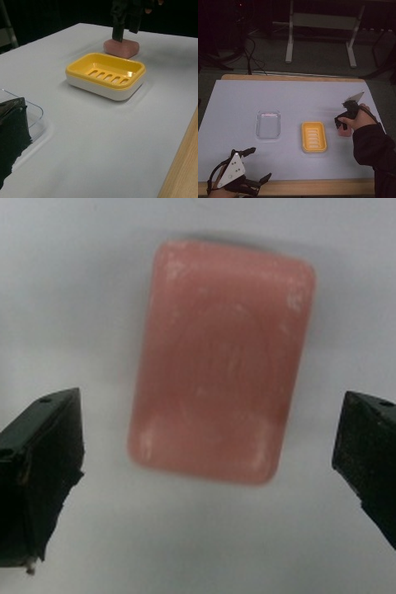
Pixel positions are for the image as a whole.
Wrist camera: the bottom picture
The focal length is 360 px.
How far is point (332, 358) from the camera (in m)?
0.143
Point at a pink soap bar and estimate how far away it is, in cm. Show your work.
Position in the image: (220, 391)
Opposite edges: (205, 476), (238, 246)
Size in the image = sqrt((238 - 205)^2 + (476 - 246)^2) = 232 px
Actual size: about 7.6 cm
Distance = focal length * actual size / size in the image = 360 * 7.6 / 232 = 11.8 cm
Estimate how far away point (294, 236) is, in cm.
13.5
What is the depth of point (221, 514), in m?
0.156
